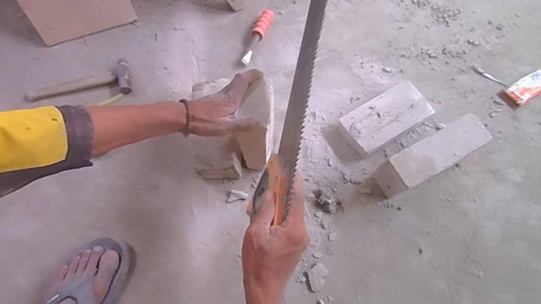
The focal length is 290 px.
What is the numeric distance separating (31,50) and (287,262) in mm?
898

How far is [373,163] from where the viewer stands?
24.79 inches

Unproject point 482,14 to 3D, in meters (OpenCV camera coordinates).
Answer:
(0.605, -0.391, 0.827)

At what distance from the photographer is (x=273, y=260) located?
336 millimetres

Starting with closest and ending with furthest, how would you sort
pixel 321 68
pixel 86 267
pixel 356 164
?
pixel 86 267
pixel 356 164
pixel 321 68

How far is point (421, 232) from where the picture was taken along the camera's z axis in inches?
22.41

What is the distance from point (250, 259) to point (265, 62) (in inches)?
21.90

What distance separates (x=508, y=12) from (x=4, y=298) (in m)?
1.376

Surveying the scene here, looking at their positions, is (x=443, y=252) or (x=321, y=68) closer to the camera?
(x=443, y=252)

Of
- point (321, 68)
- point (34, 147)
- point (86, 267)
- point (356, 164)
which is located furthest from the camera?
point (321, 68)

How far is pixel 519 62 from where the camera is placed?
29.42 inches

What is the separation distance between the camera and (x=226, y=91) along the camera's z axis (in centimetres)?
46.5

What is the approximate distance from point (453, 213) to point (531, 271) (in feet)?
0.514

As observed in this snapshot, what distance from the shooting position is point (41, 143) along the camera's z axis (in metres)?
0.305

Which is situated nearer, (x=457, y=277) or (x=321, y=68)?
(x=457, y=277)

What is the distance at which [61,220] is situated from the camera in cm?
59.5

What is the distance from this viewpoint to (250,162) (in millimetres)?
602

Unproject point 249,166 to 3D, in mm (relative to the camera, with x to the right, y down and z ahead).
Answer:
(-45, 30, 610)

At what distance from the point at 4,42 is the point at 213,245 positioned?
86.2 cm

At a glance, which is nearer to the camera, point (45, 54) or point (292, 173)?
point (292, 173)

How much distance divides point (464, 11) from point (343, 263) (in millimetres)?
800

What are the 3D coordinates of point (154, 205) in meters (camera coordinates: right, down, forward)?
(-0.240, 0.110, 0.599)

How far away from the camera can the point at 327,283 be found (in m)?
0.533
